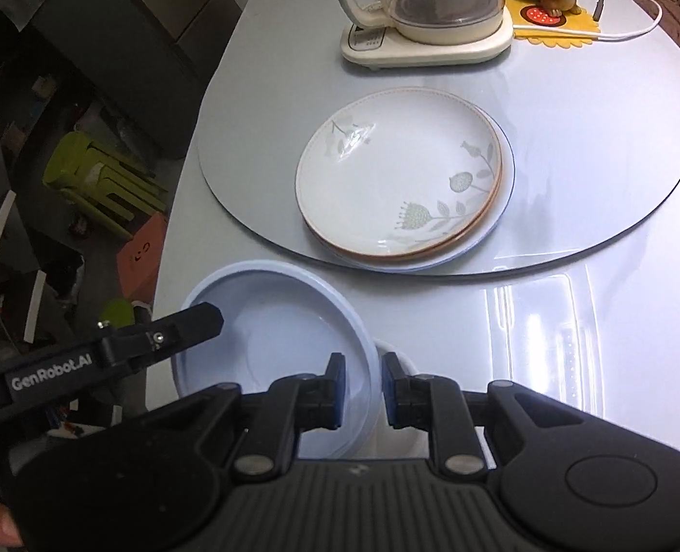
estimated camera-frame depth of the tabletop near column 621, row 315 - 24.4 cm
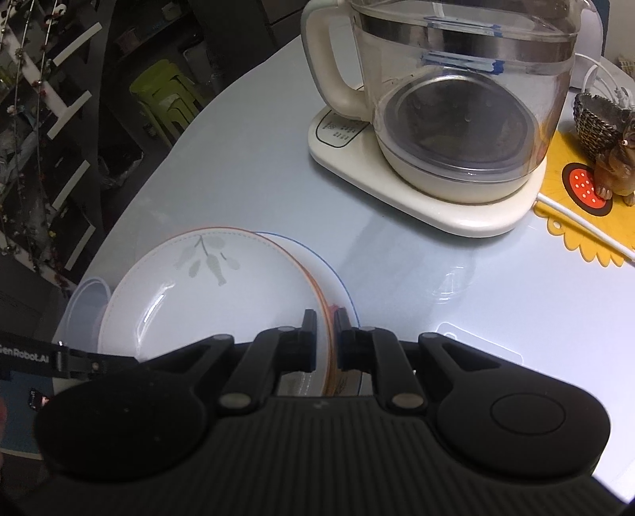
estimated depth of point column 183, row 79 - 126.7 cm
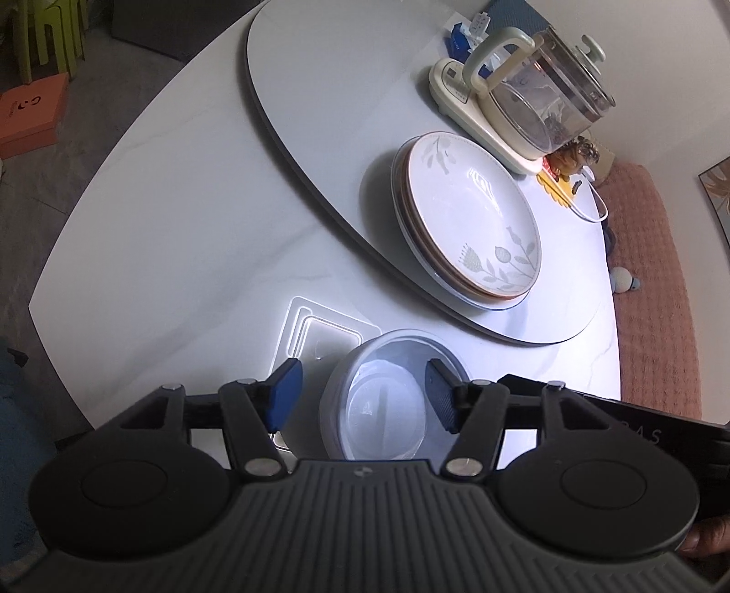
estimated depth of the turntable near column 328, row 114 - 34.6 cm
